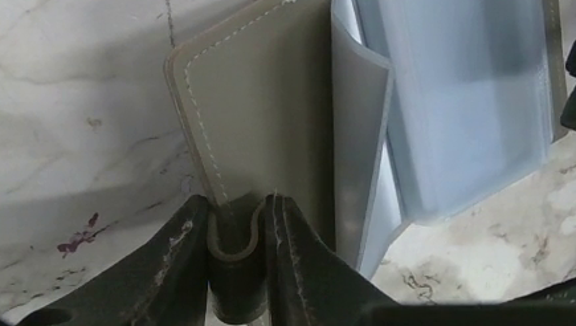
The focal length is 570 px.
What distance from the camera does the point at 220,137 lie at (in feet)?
0.49

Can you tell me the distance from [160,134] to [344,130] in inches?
2.05

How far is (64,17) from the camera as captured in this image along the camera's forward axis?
0.14 metres

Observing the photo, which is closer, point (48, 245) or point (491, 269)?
point (48, 245)

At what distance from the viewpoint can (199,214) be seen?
12.9 cm

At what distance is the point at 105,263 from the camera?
16.5 cm

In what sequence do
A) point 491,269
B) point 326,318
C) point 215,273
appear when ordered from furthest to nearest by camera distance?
point 491,269 > point 215,273 > point 326,318

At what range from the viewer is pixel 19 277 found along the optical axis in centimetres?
15.4

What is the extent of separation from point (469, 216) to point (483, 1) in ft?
0.30

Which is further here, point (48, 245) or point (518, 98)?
point (518, 98)

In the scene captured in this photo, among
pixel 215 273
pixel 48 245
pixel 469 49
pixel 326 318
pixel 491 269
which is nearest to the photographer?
pixel 326 318

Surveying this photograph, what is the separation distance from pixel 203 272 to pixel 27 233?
52 millimetres

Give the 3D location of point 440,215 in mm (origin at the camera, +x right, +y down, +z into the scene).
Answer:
(53, 18, 203)

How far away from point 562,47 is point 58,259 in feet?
0.66

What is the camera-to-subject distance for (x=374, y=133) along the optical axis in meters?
0.16

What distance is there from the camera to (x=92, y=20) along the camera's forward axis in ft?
0.46

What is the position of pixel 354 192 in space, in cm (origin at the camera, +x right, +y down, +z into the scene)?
(1.9, 0.8, 16.9)

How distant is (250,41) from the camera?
6.08 inches

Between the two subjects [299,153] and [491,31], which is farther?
[491,31]

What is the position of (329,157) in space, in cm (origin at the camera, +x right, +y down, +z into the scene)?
(1.2, -0.2, 17.4)

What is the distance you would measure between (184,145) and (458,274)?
140 mm

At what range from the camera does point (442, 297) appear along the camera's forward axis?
0.24 metres
